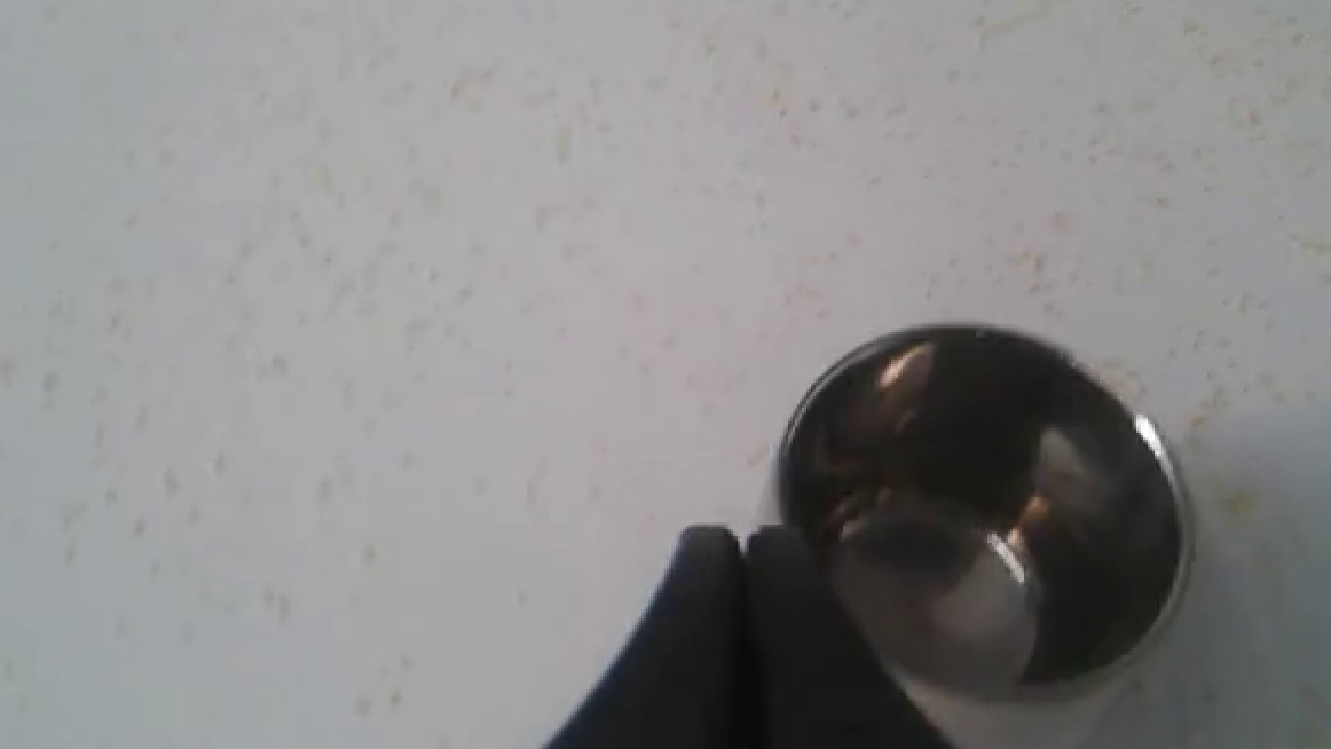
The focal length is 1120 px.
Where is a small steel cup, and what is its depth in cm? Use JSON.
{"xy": [995, 521], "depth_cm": 23.8}
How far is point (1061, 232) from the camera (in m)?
0.307
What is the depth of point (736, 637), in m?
0.092
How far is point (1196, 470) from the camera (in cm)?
27.0
